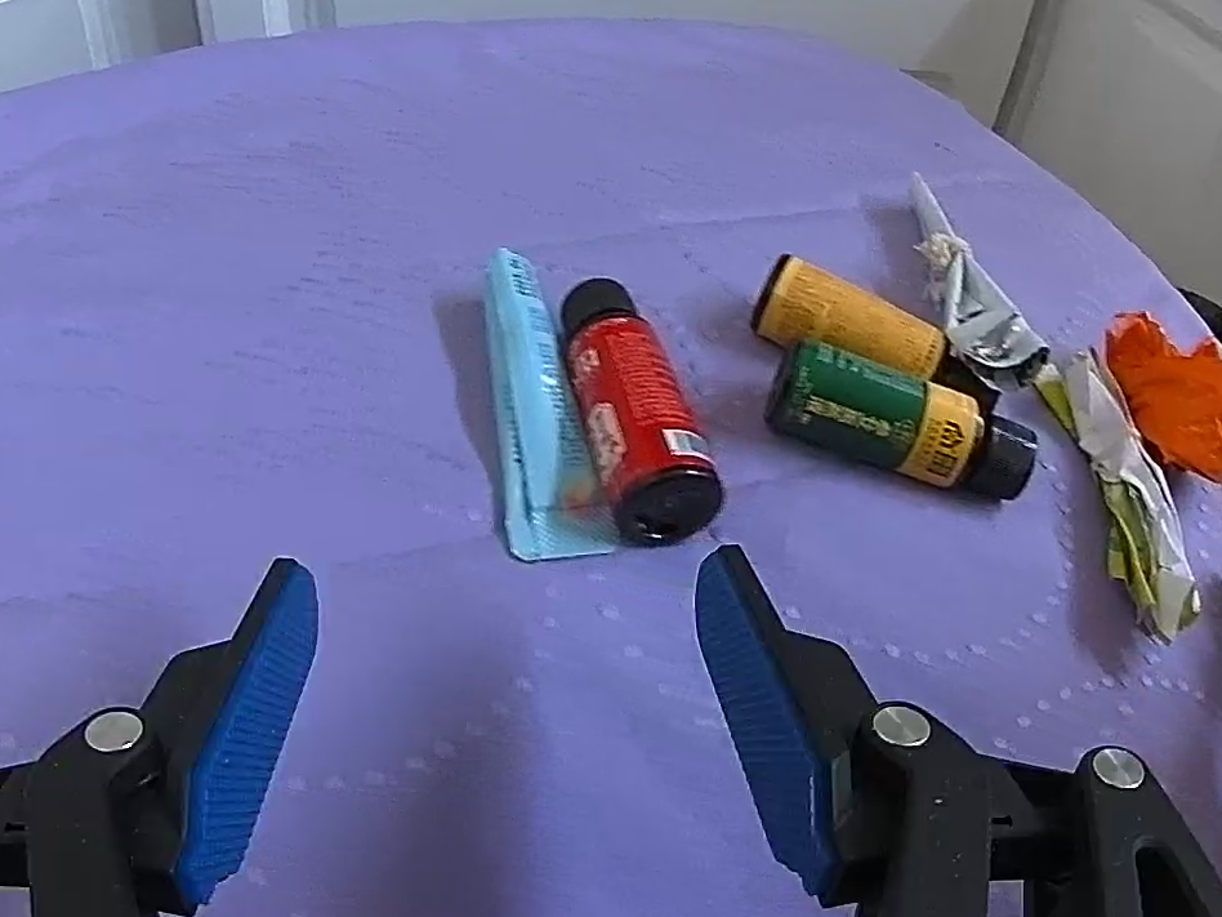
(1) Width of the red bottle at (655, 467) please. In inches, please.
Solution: 0.9 in
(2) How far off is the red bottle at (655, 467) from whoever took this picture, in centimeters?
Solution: 15.1 cm
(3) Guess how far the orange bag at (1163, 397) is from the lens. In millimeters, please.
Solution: 159 mm
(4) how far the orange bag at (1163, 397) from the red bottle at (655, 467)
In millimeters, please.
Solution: 150 mm
